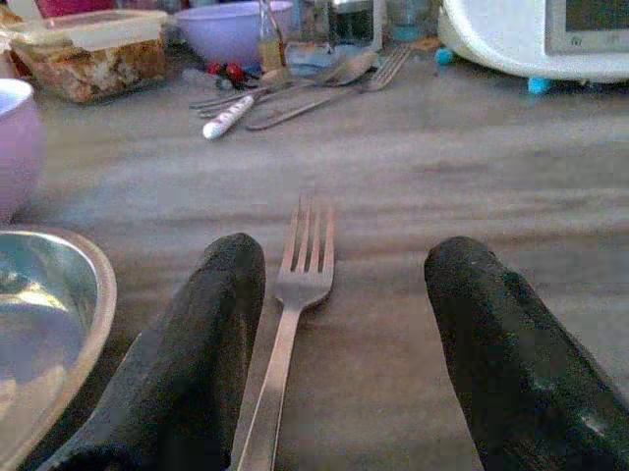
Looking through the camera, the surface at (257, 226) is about 0.180 m away.
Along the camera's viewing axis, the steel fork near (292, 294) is 0.140 m out.
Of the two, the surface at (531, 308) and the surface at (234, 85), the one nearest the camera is the surface at (531, 308).
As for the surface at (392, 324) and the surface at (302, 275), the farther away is the surface at (302, 275).
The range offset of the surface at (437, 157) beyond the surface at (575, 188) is 0.037 m.
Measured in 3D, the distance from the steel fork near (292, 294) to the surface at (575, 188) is 0.146 m.
